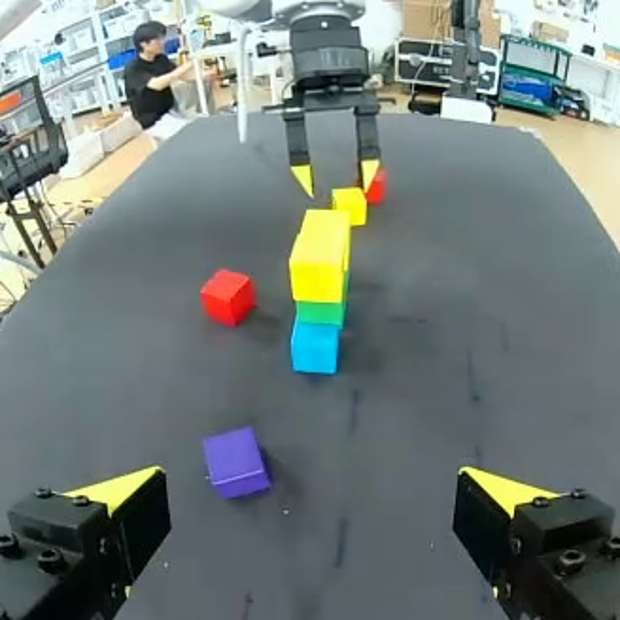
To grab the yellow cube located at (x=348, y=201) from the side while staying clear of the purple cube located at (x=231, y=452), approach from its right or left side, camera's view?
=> right
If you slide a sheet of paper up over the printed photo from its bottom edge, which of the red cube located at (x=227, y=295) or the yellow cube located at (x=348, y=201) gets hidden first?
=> the red cube
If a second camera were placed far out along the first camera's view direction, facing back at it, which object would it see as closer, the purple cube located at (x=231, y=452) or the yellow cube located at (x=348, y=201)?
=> the yellow cube
